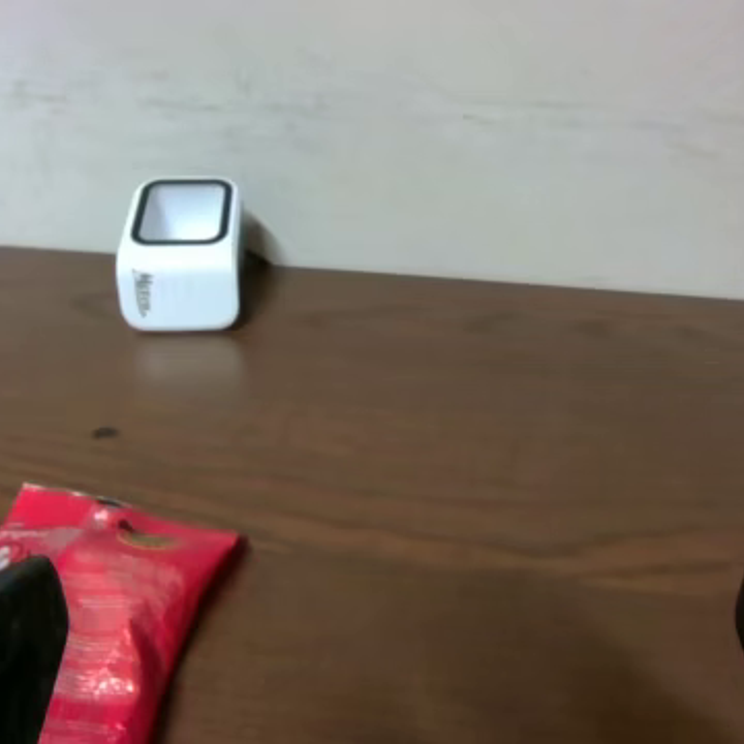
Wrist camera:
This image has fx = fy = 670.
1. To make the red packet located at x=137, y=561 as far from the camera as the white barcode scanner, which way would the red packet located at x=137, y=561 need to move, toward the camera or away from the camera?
Away from the camera
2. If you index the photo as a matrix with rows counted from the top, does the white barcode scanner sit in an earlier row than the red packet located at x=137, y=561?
Yes
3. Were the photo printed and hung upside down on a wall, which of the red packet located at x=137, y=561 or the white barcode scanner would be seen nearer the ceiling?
The red packet
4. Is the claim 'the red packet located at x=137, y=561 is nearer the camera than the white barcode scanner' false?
No
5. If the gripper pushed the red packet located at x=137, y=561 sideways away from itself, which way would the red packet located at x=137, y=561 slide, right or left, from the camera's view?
Left
